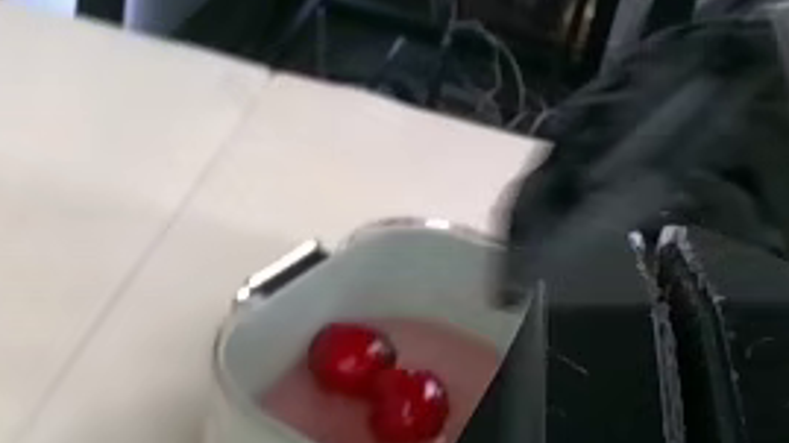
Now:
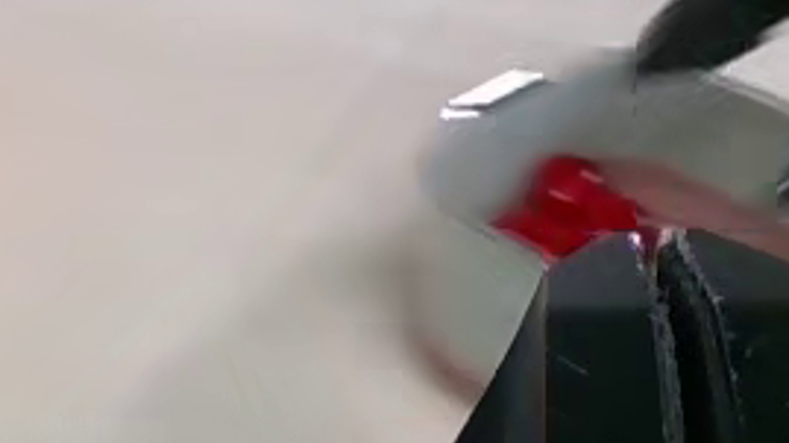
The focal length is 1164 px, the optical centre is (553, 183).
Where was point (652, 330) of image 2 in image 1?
on the gripper
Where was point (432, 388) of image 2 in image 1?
out of view
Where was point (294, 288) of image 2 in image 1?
out of view
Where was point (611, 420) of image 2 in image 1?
on the gripper
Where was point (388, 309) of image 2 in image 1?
out of view
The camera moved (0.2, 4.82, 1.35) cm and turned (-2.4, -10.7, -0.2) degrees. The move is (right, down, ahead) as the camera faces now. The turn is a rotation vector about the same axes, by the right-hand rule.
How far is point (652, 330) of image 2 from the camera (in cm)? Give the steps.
Match in image 1: it moves with the camera, so can't triangulate
Depth ≈ 7.5 cm
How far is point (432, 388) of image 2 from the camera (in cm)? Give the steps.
Match in image 1: out of view, so can't triangulate
Depth ≈ 38.6 cm
